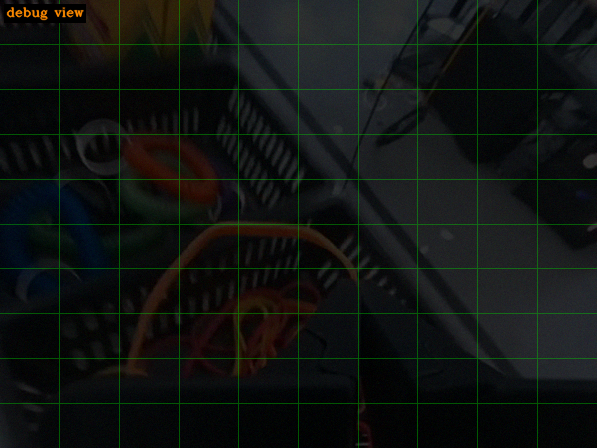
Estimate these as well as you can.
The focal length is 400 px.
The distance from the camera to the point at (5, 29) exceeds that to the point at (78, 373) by 0.10 m.
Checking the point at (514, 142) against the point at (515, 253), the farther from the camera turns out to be the point at (514, 142).
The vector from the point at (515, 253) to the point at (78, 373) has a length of 2.06 m.
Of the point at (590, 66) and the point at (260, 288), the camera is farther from the point at (590, 66).
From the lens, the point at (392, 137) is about 2.04 m away.
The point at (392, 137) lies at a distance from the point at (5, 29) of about 1.91 m.
